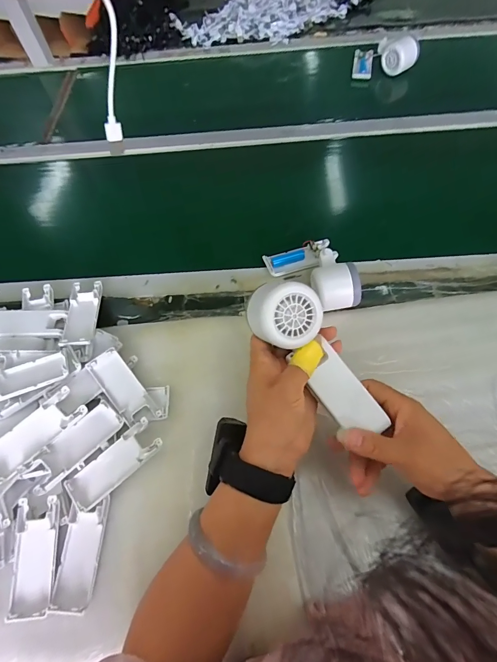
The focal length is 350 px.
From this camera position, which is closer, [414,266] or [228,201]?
[414,266]

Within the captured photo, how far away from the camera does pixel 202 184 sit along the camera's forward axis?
0.825 m

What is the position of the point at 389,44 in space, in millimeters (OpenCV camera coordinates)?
(290, -589, 718)

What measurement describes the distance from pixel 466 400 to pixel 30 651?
1.697ft

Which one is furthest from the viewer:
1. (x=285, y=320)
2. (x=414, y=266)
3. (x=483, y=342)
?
(x=414, y=266)

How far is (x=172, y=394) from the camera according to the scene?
418mm

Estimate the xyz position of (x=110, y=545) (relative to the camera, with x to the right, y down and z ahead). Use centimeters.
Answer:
(-14.1, 21.9, 35.7)

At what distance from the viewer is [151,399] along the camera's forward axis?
16.16 inches

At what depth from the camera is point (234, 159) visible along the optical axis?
804 mm

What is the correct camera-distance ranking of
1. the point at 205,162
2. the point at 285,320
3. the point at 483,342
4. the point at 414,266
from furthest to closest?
1. the point at 205,162
2. the point at 414,266
3. the point at 483,342
4. the point at 285,320

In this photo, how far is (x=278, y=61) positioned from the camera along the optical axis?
81.5 centimetres

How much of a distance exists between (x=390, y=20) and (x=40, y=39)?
83.6 cm

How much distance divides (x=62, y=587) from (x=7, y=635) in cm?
5.7

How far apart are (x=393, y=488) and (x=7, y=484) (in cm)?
39.4

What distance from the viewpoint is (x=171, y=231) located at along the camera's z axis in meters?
0.844

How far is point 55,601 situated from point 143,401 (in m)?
0.202

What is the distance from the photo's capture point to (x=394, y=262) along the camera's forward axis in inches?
19.90

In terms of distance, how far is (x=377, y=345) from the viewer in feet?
1.476

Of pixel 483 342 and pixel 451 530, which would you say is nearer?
pixel 451 530

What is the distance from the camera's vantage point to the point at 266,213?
0.839 m

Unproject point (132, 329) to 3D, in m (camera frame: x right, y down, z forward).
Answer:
(-0.159, -0.002, 0.480)

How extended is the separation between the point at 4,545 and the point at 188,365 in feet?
0.841

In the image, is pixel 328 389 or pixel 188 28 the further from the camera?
pixel 188 28
